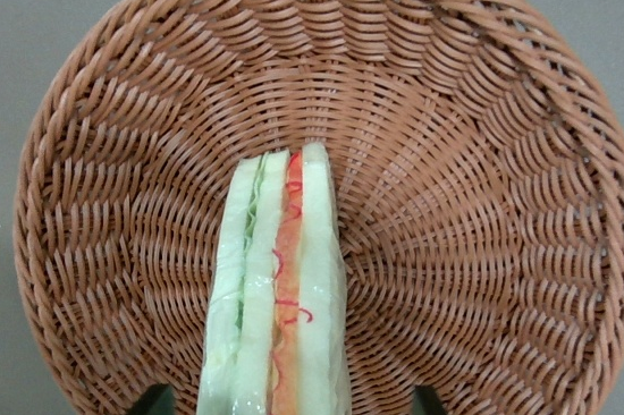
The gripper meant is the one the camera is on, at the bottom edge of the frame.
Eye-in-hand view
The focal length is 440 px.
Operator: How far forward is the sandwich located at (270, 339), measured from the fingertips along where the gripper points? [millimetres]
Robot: Roughly 6 millimetres.
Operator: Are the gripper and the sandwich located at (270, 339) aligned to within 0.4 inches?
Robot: no
